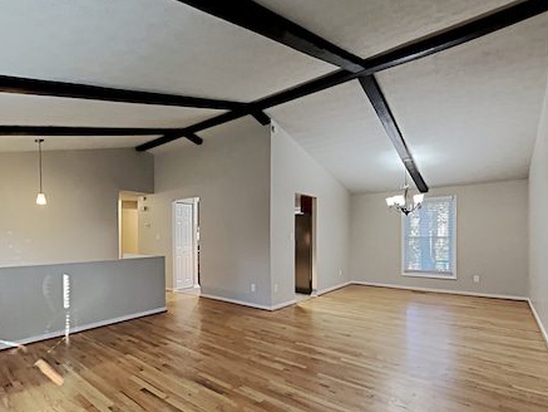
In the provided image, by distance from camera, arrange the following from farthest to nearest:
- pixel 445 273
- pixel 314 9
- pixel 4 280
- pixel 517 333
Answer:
pixel 445 273, pixel 517 333, pixel 4 280, pixel 314 9

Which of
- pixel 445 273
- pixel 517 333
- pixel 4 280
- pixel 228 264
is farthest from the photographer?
pixel 445 273

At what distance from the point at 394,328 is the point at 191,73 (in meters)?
4.11

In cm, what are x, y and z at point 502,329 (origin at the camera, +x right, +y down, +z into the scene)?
(302, 171, 474)

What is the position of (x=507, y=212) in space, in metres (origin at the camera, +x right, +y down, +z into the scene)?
(4.42, 0.21, 7.06)

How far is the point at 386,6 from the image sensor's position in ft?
9.16

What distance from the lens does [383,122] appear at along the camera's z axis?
5.05 meters

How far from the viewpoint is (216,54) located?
2918mm

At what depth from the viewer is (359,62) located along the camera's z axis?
3.76 meters

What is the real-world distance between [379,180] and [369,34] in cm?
462

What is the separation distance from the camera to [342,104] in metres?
4.82

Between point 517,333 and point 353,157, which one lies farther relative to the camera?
point 353,157

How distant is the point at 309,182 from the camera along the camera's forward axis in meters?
6.53

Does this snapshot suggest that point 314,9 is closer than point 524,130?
Yes

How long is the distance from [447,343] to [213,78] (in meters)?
4.04

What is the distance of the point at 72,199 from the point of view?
5.39 meters

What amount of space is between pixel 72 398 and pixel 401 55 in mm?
4419

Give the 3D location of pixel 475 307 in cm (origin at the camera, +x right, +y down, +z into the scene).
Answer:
(344, 182, 608)

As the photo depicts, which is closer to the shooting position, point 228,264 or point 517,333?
point 517,333

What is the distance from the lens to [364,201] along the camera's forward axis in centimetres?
843

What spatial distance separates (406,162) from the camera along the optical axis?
6431mm

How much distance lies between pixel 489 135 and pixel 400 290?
11.8ft

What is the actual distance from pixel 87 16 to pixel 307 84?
9.42 ft
